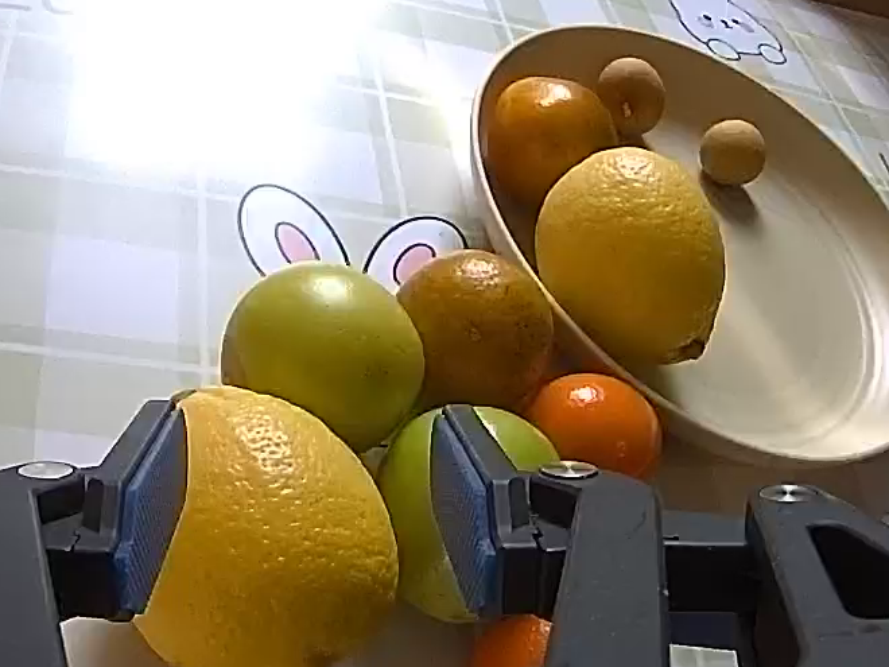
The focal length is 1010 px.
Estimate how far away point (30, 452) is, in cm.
21.9
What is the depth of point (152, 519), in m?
0.114
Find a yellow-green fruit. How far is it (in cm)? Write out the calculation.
Position in the image: (326, 338)
Edge pixels: (240, 299), (417, 393)
Size in pixels = √((417 - 240)² + (393 - 299)²) = 200 px
Real size ≈ 4.5 cm
Depth = focal length · real size / size in pixels = 1010 · 4.5 / 200 = 22.7 cm
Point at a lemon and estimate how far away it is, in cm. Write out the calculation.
Position in the image: (627, 235)
Edge pixels: (629, 148), (629, 363)
Size in pixels = 363 - 148 = 215 px
Real size ≈ 5.9 cm
Depth = focal length · real size / size in pixels = 1010 · 5.9 / 215 = 27.7 cm
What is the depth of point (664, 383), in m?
0.284
